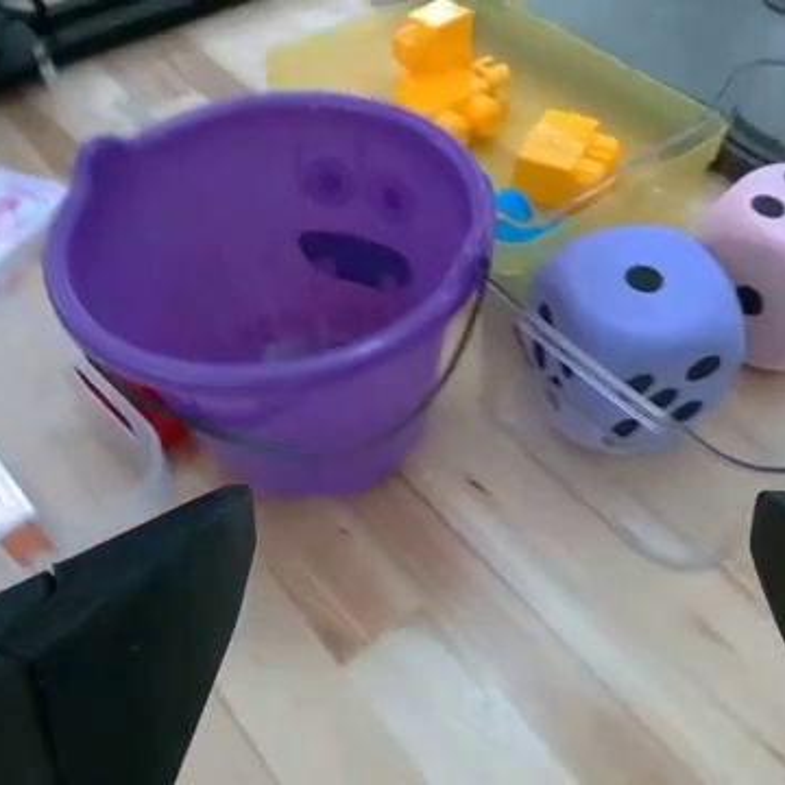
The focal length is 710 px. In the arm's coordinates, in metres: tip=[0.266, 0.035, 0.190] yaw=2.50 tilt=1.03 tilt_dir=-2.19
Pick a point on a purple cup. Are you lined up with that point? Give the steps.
Purple cup: at (273, 275)
Going straight down, the gripper lands at: (484, 779)
Offset right in the picture ≈ -0.102 m
Offset up in the picture ≈ 0.223 m
Picture right, in the arm's axes = (cos(yaw), sin(yaw)) = (cos(2.50), sin(2.50)) = (-0.801, 0.598)
Picture up, in the arm's axes = (-sin(yaw), cos(yaw)) = (-0.598, -0.801)
Move = offset right * picture right + offset up * picture up = -0.102 * (-0.801, 0.598) + 0.223 * (-0.598, -0.801) = (-0.052, -0.240) m
Goal = tip + move = (0.266, 0.035) + (-0.052, -0.240) = (0.214, -0.205) m
Distance to move = sqrt((-0.052)^2 + (-0.240)^2) = 0.246 m
Lined up (within 0.02 m)? 0.246 >= 0.02, so no
